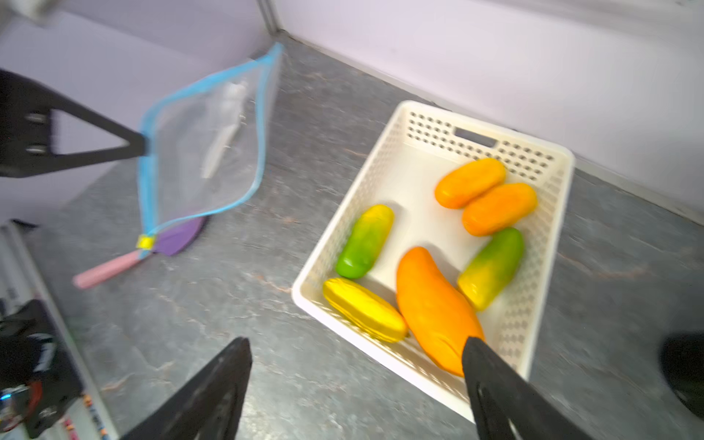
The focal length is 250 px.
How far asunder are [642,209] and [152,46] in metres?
0.96

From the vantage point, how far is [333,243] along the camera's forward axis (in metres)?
0.35

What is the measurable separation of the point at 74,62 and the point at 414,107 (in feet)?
2.10

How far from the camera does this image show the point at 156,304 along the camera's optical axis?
0.40 m

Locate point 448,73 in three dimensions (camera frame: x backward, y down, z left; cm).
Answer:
(-47.0, -25.1, -18.2)

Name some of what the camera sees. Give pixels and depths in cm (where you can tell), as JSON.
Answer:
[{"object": "clear zip-top bag", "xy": [208, 153]}, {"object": "white basket", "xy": [479, 132], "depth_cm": 37.8}, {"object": "large orange mango", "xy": [429, 305], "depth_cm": 29.7}]

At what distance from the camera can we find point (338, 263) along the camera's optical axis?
35.4 cm

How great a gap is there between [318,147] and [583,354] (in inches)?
19.53

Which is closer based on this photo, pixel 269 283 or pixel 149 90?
pixel 269 283

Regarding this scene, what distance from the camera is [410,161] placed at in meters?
0.45

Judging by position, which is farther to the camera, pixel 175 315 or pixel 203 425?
pixel 175 315

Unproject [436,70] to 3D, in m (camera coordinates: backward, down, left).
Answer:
(-0.484, -0.263, -0.163)

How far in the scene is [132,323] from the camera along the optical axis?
1.271ft

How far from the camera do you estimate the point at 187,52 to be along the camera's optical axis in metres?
0.59

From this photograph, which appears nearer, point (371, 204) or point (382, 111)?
point (371, 204)

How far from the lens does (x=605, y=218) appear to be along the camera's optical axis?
376 millimetres

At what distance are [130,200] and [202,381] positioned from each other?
0.59 metres

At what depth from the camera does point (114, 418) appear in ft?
1.10
